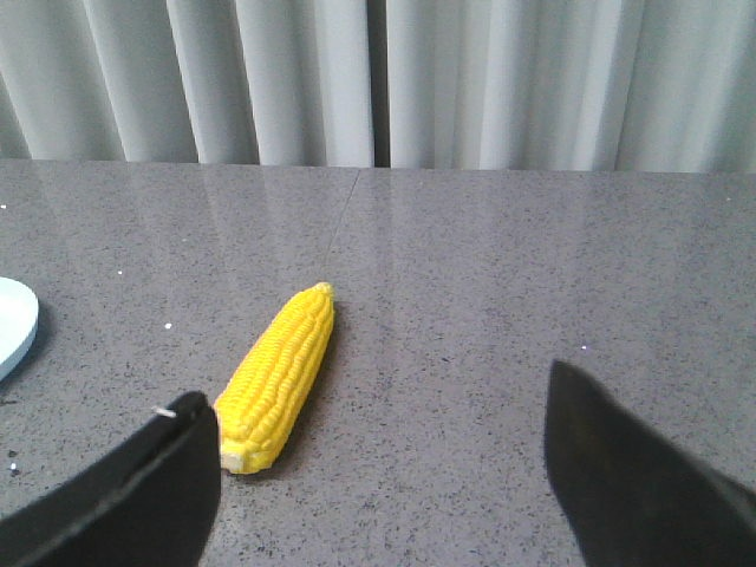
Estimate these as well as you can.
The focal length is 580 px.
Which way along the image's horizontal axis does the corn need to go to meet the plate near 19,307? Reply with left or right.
left
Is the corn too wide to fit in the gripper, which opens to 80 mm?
nope
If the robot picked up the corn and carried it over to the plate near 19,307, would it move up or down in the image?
up
